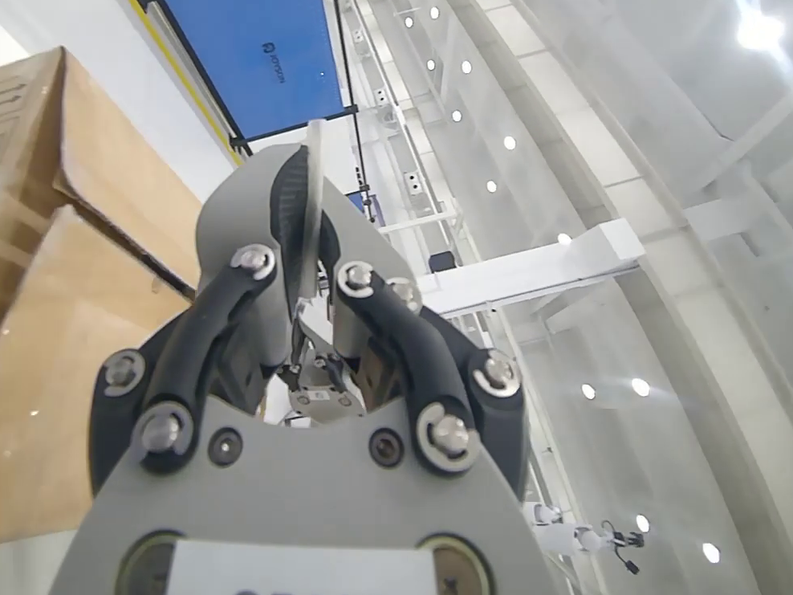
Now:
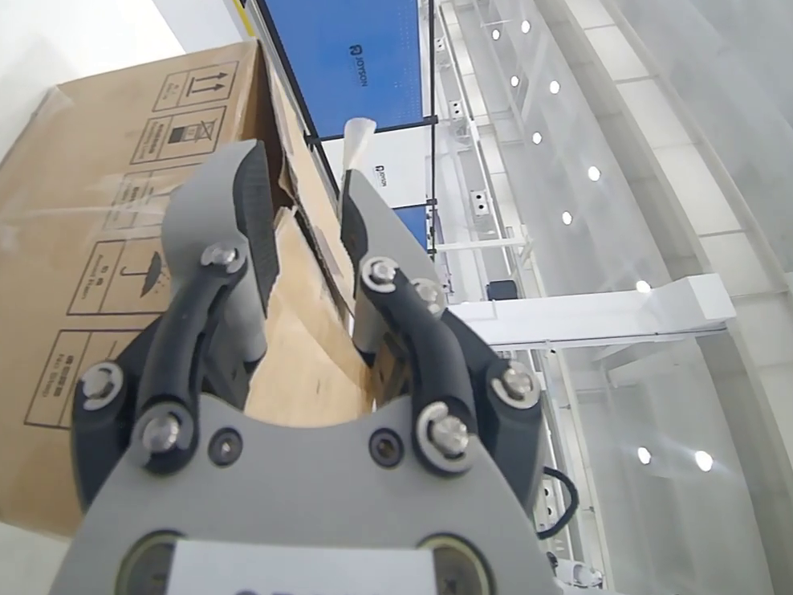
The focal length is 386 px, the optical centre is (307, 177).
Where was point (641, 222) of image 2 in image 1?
[555, 181]
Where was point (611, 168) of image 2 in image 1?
[523, 135]
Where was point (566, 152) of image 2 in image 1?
[483, 126]
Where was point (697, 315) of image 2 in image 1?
[612, 257]
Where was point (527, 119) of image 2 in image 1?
[446, 99]
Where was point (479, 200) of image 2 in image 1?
[412, 180]
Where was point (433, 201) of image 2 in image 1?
[366, 187]
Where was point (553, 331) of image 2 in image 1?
[491, 292]
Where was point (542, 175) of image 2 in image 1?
[463, 149]
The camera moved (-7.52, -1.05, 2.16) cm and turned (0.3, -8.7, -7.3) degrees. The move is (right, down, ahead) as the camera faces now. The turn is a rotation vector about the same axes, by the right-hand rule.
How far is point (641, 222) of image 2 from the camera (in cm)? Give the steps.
Same point in image 1: (555, 181)
Lens distortion: too large to triangulate
Estimated depth ≈ 544.3 cm
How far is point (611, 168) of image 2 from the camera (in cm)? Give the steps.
Same point in image 1: (523, 135)
Lens distortion: too large to triangulate
Estimated depth ≈ 571.9 cm
